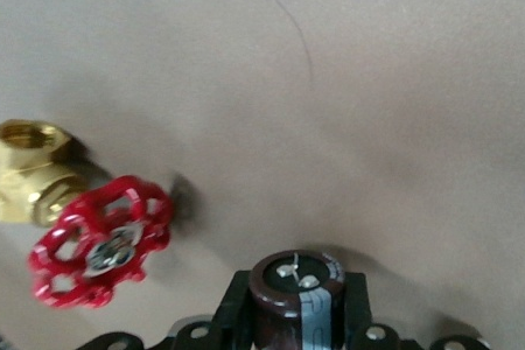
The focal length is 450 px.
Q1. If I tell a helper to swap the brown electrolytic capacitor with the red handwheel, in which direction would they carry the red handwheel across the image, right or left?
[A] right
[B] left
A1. [A] right

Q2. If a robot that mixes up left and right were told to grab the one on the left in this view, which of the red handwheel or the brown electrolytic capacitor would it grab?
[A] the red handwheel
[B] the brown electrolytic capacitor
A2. [B] the brown electrolytic capacitor

